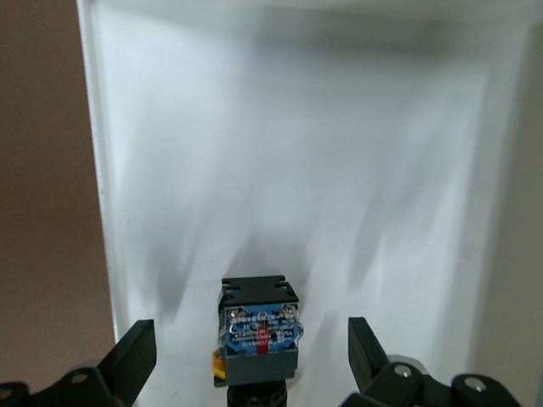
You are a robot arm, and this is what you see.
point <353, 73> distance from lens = 158 millimeters
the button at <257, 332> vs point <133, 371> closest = point <133, 371>
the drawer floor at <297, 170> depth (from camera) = 164 millimeters
